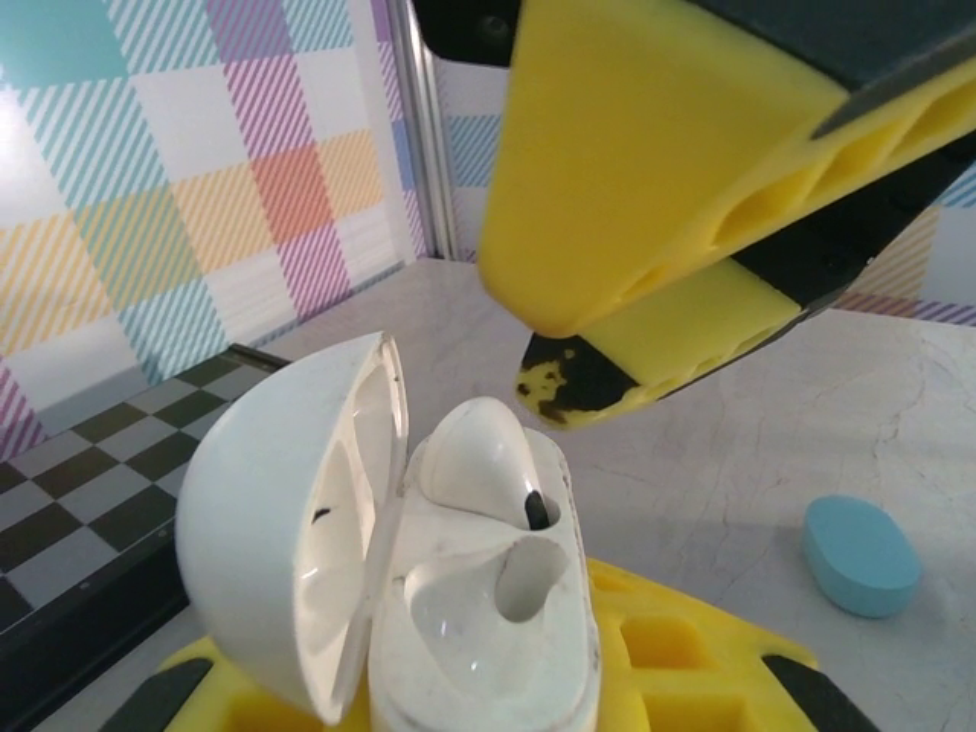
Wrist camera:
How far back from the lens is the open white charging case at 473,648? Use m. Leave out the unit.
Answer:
0.05
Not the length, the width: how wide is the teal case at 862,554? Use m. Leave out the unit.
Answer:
0.05
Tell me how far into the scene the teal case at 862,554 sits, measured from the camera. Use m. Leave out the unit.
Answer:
0.27
